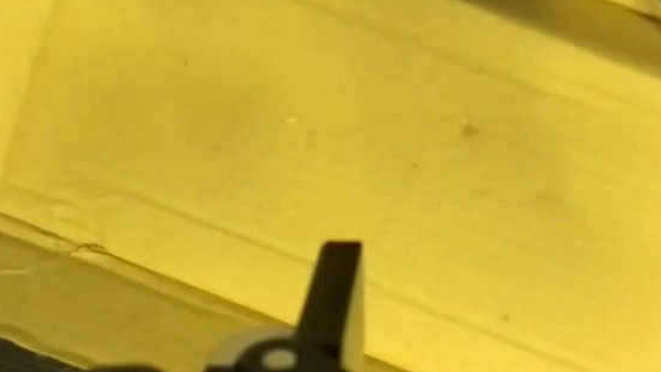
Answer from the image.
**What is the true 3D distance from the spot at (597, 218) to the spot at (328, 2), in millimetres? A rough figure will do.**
~118 mm

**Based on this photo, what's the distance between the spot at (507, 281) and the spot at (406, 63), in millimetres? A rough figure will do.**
~84 mm

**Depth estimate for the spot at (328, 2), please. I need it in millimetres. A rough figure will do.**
~300 mm

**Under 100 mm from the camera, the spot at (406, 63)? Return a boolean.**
False

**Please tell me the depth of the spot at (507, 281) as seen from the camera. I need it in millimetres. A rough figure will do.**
~304 mm

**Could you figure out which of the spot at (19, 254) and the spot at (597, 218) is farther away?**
The spot at (19, 254)

